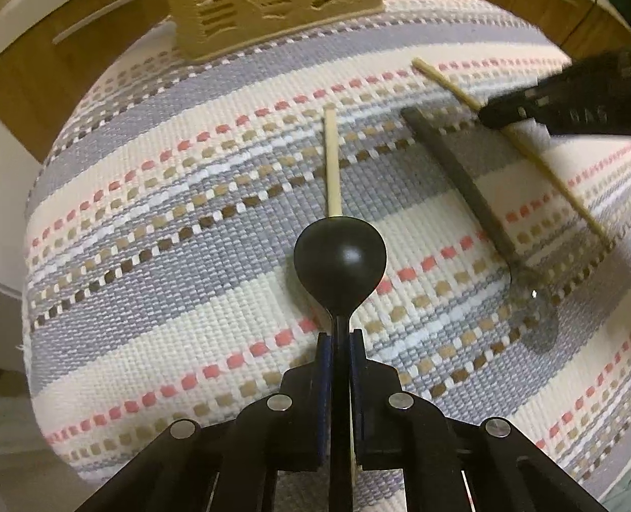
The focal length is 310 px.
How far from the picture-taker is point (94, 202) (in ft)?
0.512

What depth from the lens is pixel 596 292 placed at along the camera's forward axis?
14.0 centimetres

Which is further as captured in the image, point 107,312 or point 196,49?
point 196,49

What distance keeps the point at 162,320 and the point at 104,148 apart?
0.429ft

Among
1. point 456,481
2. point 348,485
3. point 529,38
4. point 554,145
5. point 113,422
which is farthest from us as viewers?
point 529,38

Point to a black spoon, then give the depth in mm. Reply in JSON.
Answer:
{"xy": [339, 257], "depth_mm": 121}

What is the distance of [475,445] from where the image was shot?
0.057 meters

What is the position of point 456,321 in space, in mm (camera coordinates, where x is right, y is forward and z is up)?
(68, 137, -32)

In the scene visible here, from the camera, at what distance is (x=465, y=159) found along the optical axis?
0.165 meters

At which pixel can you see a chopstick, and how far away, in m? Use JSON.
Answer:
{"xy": [332, 164], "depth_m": 0.159}

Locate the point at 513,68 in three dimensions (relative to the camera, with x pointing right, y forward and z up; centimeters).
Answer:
(17.3, 20.1, 17.3)

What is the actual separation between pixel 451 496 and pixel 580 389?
6.26 inches

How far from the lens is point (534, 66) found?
20.7cm

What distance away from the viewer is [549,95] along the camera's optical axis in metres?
0.104

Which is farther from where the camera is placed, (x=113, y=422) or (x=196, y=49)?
(x=196, y=49)

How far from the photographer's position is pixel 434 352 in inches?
5.22

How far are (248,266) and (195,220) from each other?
0.039 meters

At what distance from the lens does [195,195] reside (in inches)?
6.16

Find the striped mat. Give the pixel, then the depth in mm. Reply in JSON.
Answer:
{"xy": [166, 309], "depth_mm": 138}

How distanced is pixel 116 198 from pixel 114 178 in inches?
0.63
